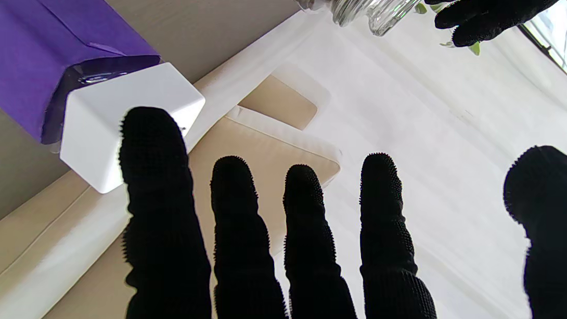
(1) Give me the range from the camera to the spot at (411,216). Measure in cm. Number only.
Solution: 52.7
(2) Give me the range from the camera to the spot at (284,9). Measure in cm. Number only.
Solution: 51.4
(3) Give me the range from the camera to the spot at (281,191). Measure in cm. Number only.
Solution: 45.4
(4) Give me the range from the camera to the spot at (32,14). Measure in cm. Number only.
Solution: 13.5
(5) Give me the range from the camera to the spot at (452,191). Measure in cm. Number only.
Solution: 57.3
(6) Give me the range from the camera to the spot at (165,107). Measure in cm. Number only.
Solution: 15.4
